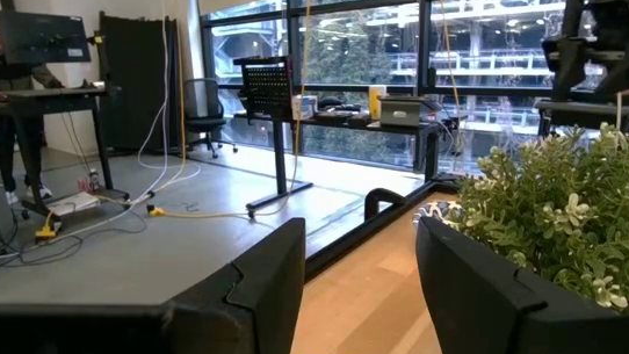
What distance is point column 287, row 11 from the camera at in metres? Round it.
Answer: about 3.7 m
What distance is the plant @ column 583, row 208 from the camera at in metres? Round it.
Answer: about 0.2 m
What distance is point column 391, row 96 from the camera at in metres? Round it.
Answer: about 2.0 m
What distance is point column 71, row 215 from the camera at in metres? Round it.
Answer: about 2.8 m
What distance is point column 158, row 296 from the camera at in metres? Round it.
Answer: about 1.9 m
